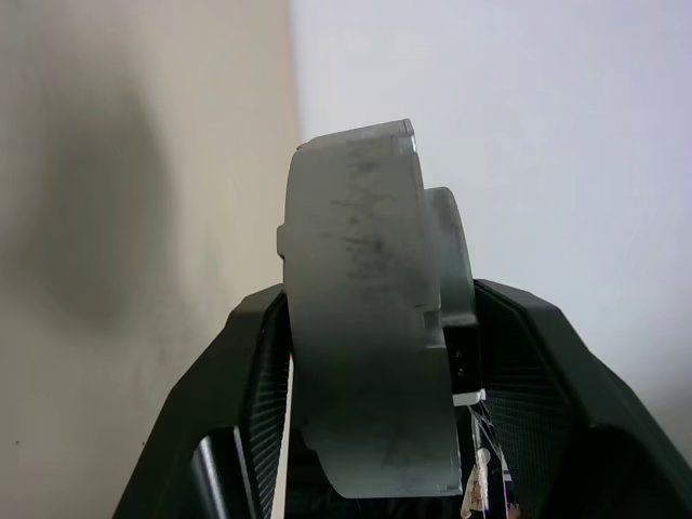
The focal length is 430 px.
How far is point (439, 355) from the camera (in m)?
0.075
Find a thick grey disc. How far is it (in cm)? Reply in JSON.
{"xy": [368, 325], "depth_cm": 7.8}
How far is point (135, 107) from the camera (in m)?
0.184
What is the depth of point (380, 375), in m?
0.078
